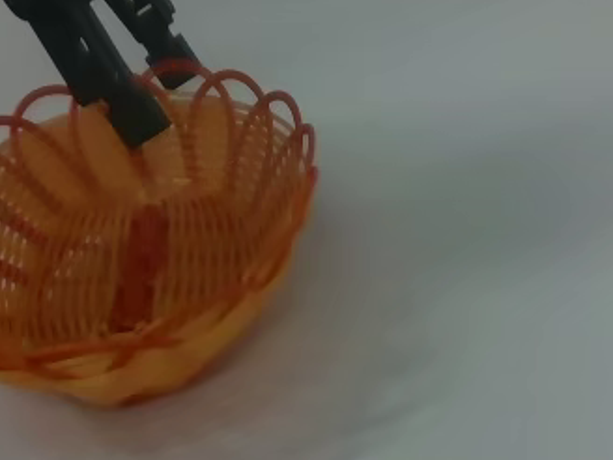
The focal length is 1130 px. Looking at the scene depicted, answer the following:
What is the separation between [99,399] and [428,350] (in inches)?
4.22

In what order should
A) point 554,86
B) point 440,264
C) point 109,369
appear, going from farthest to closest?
point 554,86 → point 440,264 → point 109,369

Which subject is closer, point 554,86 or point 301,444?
point 301,444

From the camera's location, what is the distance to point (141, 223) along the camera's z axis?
0.404m

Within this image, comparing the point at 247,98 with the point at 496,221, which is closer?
the point at 496,221

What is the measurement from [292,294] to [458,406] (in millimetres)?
81

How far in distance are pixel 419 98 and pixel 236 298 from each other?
0.201 meters

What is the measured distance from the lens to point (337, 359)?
363mm

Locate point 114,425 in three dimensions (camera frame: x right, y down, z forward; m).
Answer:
(-0.059, 0.060, 0.344)

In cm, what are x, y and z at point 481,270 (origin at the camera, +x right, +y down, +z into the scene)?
(6.1, 1.4, 40.0)

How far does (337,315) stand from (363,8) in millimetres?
269

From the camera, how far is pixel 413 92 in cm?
52.1

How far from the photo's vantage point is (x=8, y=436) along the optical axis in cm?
34.4

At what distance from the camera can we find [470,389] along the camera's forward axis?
1.138 ft

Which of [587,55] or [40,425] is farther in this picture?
[587,55]

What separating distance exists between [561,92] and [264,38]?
159 millimetres

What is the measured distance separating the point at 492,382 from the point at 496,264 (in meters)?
0.063

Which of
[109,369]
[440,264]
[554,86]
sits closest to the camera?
[109,369]

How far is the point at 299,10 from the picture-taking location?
614 millimetres

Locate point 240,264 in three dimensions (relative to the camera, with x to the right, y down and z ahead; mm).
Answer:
(-22, 12, 378)

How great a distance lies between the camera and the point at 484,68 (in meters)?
0.536

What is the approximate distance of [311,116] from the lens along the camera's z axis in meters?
0.508

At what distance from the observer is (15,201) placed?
405 mm
